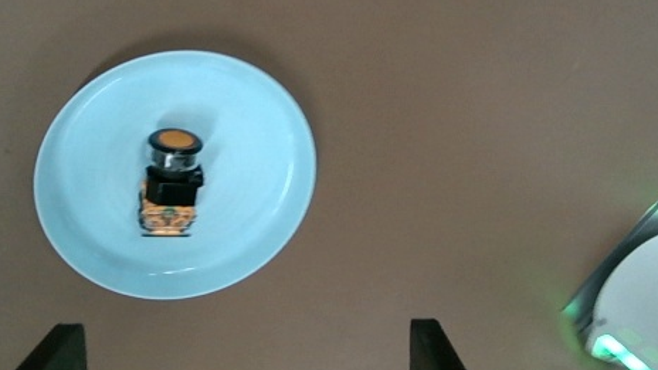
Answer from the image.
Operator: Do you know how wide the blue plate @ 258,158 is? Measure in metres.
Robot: Roughly 0.186 metres.
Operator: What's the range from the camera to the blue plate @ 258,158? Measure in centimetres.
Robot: Roughly 39.4 centimetres.
